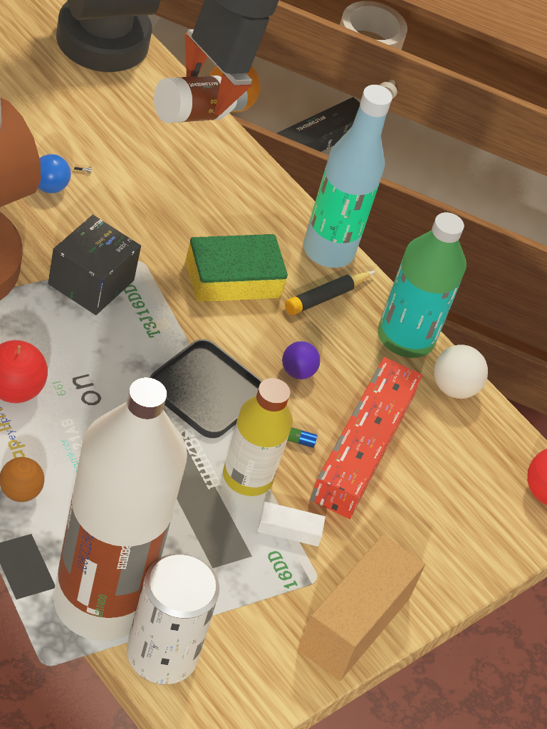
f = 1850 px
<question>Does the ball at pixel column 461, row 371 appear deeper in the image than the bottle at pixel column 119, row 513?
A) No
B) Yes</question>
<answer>B</answer>
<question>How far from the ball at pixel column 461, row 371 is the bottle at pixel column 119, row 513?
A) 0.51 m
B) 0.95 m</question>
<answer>A</answer>
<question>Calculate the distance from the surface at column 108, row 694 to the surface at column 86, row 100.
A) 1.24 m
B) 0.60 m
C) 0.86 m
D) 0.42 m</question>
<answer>C</answer>
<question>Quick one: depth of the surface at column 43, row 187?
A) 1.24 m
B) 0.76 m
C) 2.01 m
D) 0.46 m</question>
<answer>C</answer>
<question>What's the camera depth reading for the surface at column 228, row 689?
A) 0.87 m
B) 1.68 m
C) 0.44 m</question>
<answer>B</answer>
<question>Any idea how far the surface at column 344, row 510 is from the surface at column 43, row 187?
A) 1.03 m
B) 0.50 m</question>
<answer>B</answer>
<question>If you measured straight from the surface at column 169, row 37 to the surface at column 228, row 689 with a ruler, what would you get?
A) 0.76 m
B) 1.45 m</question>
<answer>B</answer>
